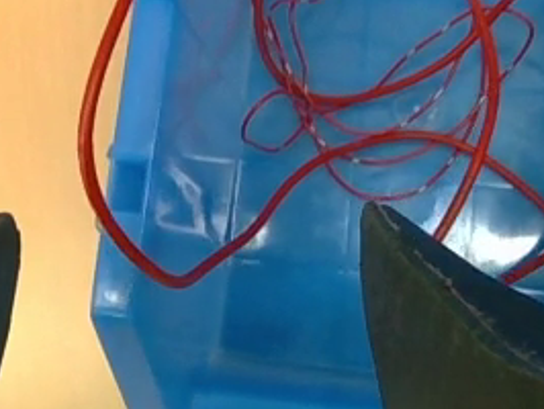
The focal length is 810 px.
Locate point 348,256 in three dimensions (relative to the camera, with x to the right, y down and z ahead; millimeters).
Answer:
(26, 18, 288)

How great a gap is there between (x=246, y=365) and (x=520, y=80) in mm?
137

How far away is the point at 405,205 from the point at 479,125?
0.125 ft

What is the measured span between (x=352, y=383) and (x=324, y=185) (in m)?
0.068

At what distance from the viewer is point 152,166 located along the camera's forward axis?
18.8 cm

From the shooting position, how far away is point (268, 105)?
0.966ft

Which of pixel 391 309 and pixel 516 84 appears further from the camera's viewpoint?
pixel 516 84

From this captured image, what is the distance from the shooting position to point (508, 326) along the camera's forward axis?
93mm

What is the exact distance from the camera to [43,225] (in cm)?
30.4

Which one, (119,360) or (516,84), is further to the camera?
(516,84)

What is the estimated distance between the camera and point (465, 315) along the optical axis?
0.315 feet

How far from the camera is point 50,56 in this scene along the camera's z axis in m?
0.312

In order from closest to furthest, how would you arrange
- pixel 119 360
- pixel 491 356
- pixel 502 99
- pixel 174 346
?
pixel 491 356, pixel 119 360, pixel 174 346, pixel 502 99

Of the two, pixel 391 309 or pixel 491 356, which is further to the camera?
pixel 391 309

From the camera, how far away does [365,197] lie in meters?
0.287

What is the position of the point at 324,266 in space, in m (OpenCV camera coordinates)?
(0.018, 0.021, 0.289)

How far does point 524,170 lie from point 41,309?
18.0cm

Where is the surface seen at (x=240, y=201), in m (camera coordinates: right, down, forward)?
(-0.012, -0.001, 0.294)

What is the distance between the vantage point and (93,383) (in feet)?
0.970

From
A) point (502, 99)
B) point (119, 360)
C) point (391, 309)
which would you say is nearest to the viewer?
point (391, 309)

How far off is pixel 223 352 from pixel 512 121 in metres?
0.128

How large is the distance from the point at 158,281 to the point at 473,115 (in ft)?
0.474

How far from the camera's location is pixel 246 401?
0.769 feet
